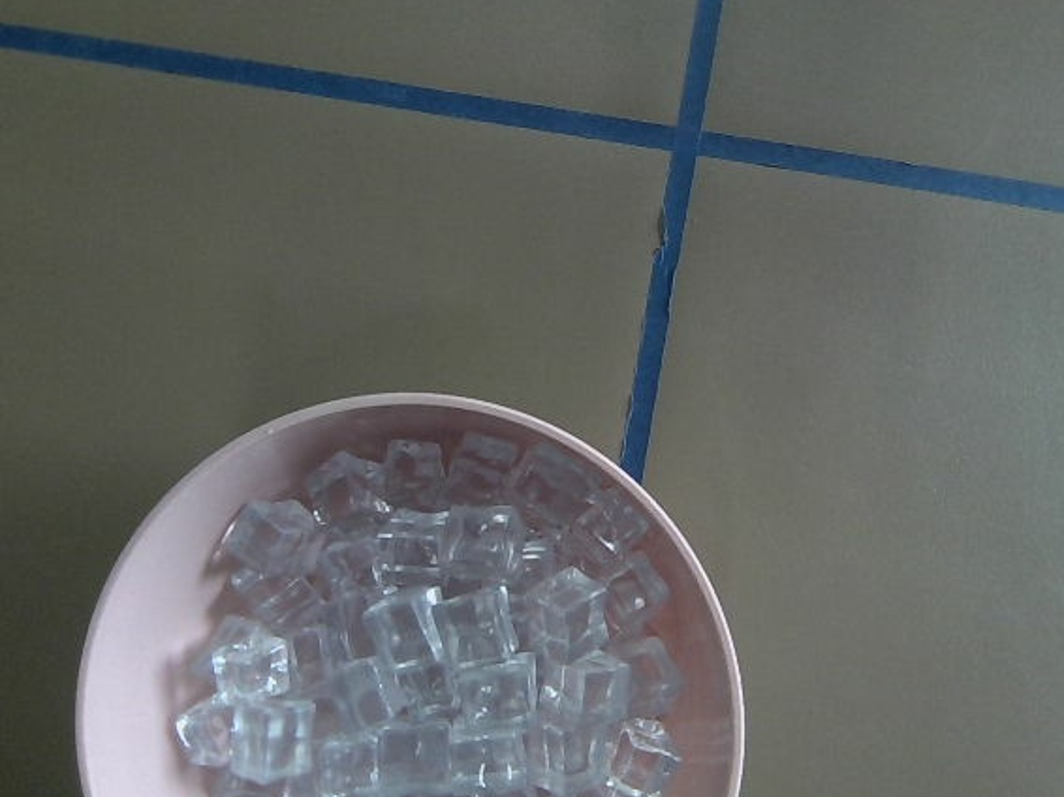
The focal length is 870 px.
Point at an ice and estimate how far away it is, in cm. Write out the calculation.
Pixel: (645, 760)
Edge pixels: (613, 754), (672, 774)
Span in the image = sqrt((672 - 613)^2 + (774 - 754)^2) = 62 px
True span: about 2.2 cm
Depth = focal length * true span / span in the image = 870 * 2.2 / 62 = 30.9 cm
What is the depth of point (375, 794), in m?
0.300
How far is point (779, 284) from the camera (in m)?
0.354
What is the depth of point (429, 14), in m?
0.357
